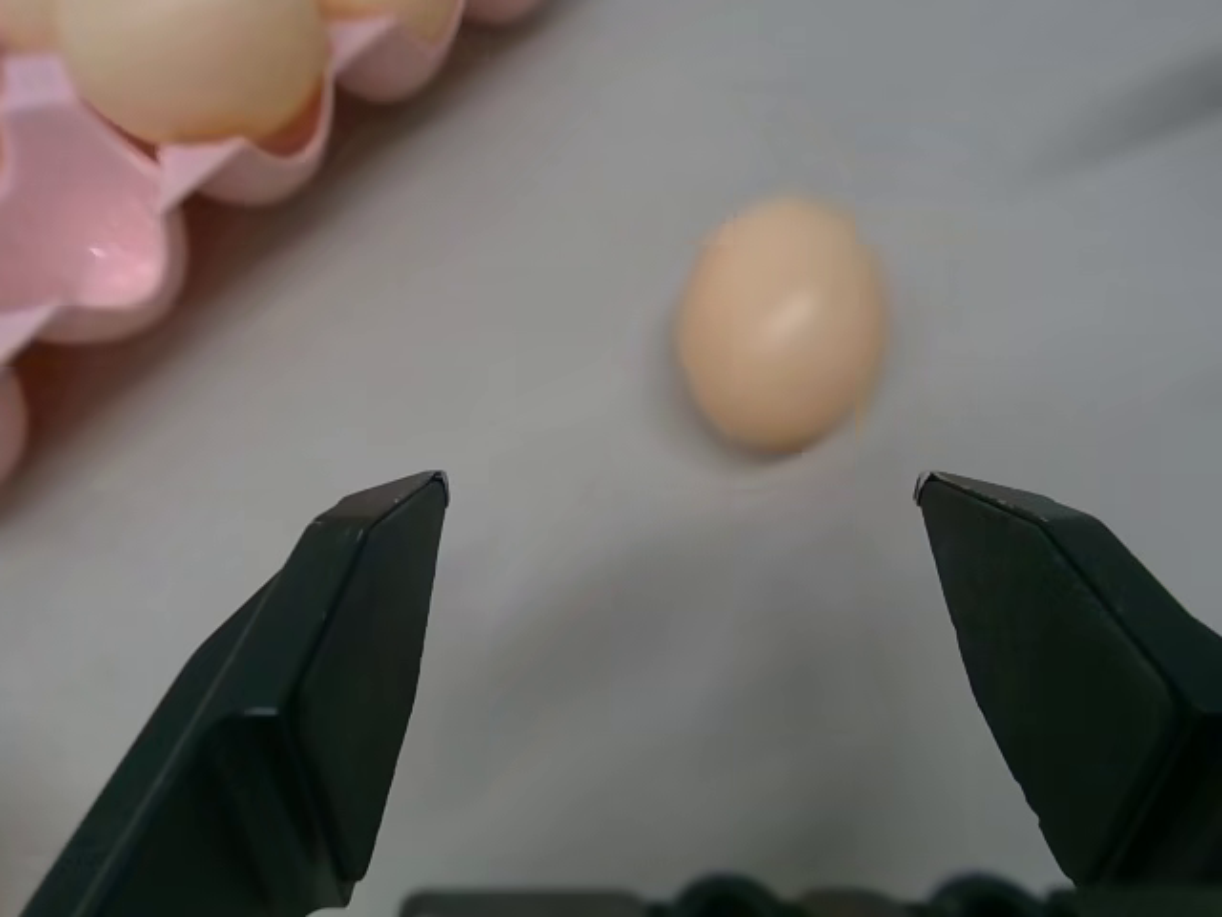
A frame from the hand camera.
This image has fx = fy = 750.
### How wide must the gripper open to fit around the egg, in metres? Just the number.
0.045

